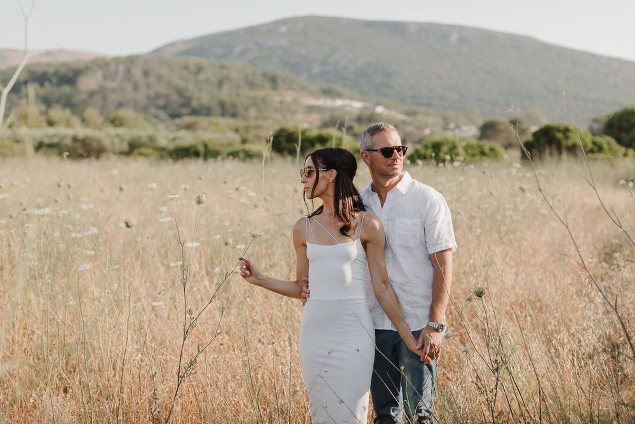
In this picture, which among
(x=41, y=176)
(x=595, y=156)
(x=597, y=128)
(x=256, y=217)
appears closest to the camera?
(x=256, y=217)

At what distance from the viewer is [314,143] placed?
1684 cm

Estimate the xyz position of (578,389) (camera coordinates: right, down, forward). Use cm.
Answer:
(122, 83, 237)

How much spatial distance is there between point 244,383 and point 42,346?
108 cm

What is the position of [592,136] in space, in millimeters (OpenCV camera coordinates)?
(8697, -2367, 16000)

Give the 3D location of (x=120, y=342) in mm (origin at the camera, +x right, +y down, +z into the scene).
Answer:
(-1208, 801, 3102)

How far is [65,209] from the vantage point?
5488 mm

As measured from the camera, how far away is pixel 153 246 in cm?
469

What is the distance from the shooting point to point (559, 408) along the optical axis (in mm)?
2027

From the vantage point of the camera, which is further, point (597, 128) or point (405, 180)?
point (597, 128)

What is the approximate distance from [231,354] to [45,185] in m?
6.21

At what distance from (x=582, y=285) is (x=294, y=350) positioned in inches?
103

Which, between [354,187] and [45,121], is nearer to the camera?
[354,187]

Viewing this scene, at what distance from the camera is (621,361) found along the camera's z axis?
8.92 feet

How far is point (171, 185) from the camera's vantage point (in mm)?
8852

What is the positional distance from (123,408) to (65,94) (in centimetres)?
8522

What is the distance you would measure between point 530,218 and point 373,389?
463 centimetres

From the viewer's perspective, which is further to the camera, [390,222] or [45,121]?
[45,121]

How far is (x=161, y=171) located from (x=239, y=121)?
4364 cm

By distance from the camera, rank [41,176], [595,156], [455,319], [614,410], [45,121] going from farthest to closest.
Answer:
[45,121] → [595,156] → [41,176] → [455,319] → [614,410]

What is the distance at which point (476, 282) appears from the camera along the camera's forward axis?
13.1ft

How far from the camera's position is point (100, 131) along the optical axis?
2833 cm

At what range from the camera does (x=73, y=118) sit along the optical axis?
4244 cm
